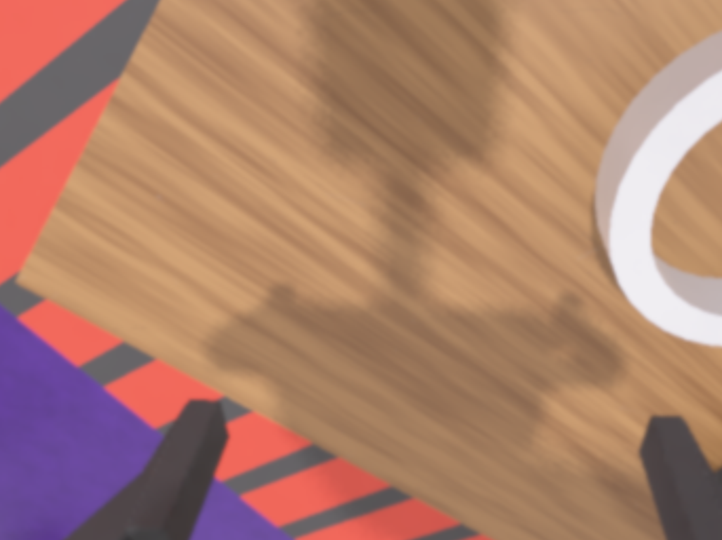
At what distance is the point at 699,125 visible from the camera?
5.98 inches

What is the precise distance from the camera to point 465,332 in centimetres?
23.0

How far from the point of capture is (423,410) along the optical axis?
10.07 inches

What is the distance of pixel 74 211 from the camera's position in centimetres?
22.4

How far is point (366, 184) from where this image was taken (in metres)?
0.202
